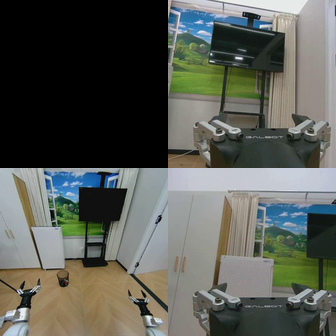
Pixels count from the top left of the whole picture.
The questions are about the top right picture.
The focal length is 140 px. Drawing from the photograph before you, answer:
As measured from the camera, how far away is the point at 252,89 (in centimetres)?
197.8

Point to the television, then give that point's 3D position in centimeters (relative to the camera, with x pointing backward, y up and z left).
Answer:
(245,46), at (-178.7, 48.8, 7.9)

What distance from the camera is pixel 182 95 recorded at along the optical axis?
6.025 feet

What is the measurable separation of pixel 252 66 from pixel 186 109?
40.93 inches

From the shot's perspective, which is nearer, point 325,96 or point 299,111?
point 325,96

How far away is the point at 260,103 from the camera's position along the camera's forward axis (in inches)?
73.37

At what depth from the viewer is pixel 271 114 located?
183.2 cm

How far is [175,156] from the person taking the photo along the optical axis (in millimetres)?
1655

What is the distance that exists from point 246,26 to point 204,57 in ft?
2.363

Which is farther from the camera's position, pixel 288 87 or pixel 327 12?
pixel 288 87

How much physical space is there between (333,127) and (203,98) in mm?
1548

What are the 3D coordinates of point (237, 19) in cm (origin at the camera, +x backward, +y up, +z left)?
(-209.9, 98.8, 22.7)

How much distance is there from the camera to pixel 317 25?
161.4 cm

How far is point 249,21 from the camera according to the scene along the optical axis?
77.04 inches

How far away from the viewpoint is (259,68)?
1781mm

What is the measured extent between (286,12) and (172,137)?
95.14 inches

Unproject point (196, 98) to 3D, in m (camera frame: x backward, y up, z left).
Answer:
(-1.856, -0.202, 0.746)

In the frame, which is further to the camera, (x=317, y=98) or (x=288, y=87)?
(x=288, y=87)
